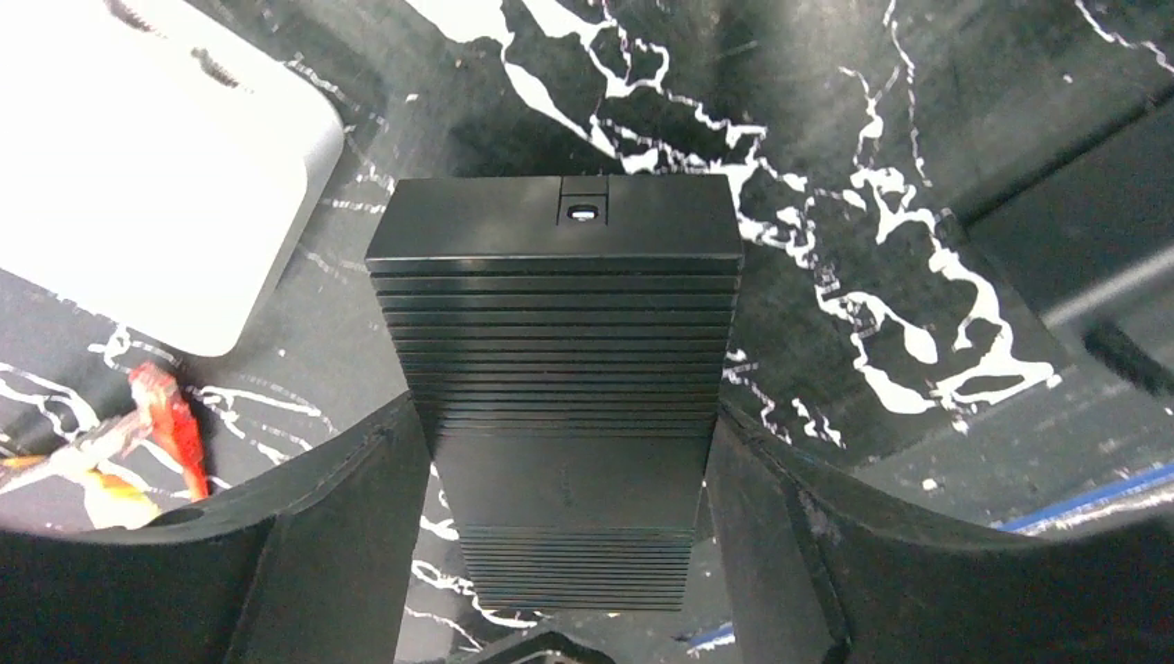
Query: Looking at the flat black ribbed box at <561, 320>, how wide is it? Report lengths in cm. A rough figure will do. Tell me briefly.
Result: Somewhere near 6 cm.
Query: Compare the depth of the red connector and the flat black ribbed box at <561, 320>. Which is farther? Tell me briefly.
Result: the red connector
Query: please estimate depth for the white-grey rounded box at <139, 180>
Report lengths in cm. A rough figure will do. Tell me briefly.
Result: Looks like 12 cm.
